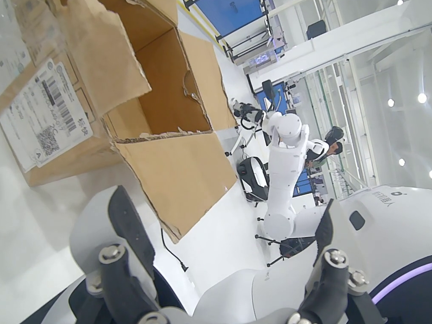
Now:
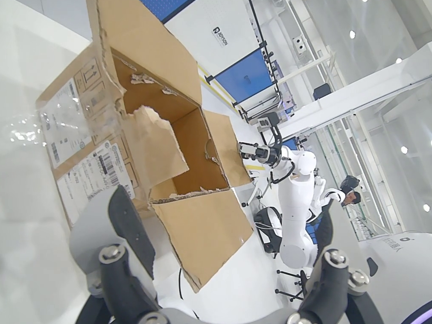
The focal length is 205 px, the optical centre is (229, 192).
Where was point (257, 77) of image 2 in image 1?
[245, 5]
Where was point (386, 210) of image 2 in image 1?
[364, 163]
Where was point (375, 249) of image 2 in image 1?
[363, 203]
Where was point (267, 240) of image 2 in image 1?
[249, 189]
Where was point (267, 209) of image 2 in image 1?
[250, 159]
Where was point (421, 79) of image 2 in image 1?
[420, 26]
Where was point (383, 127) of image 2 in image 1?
[374, 77]
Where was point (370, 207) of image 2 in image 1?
[350, 160]
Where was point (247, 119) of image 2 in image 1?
[233, 58]
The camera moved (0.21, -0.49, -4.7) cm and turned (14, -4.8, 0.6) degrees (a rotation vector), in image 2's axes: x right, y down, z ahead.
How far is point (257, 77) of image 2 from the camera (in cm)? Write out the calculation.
Same point in image 1: (245, 5)
Lens distortion: too large to triangulate
Estimated depth ≈ 374.4 cm
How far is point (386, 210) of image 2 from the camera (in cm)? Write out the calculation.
Same point in image 1: (364, 163)
Lens distortion: small
Corrected for the turn = (364, 163) rotated by (-14, 4.8, -0.6) degrees = (389, 212)
Shift in x = 389 − 386 = 3 px, too small to triangulate
Estimated depth ≈ 593.0 cm
